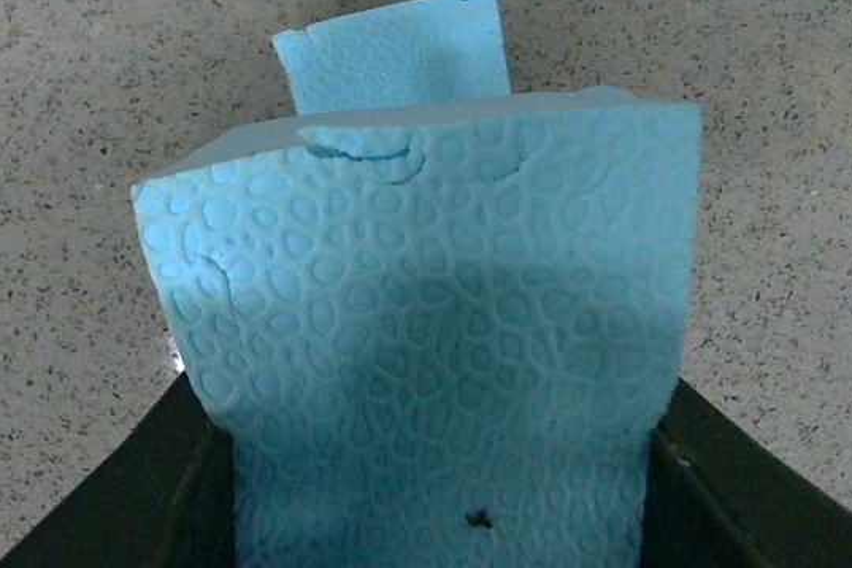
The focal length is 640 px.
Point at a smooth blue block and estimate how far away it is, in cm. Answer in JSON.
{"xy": [426, 51], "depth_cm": 17.0}
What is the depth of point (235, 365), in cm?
7.0
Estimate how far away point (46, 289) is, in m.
0.23
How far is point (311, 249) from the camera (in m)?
0.07
